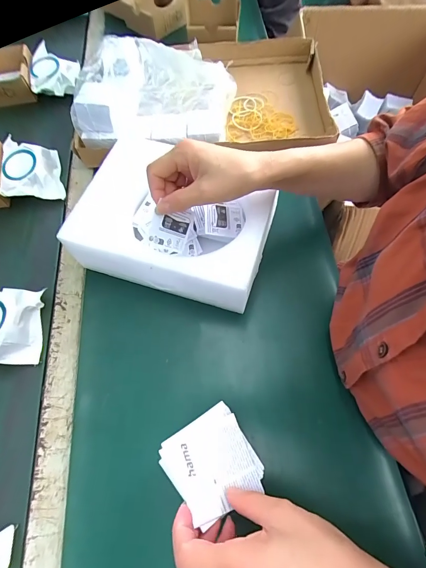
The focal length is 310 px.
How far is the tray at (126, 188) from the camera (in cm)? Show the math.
Endpoints: (74, 205), (260, 261)
Real span ~ 26.2 cm
Apparent span = sqrt((260 - 74)**2 + (261 - 205)**2) = 194 px
Distance = focal length * real span / apparent span = 310 * 26.2 / 194 = 41.9 cm
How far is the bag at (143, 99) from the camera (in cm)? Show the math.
Endpoints: (74, 91), (236, 91)
Real span ~ 27.1 cm
Apparent span = 236 - 74 = 162 px
Distance = focal length * real span / apparent span = 310 * 27.1 / 162 = 51.9 cm
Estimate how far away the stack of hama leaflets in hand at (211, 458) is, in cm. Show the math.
Endpoints: (184, 427), (231, 510)
Real span ~ 9.1 cm
Apparent span = sqrt((231 - 184)**2 + (510 - 427)**2) = 95 px
Distance = focal length * real span / apparent span = 310 * 9.1 / 95 = 29.7 cm
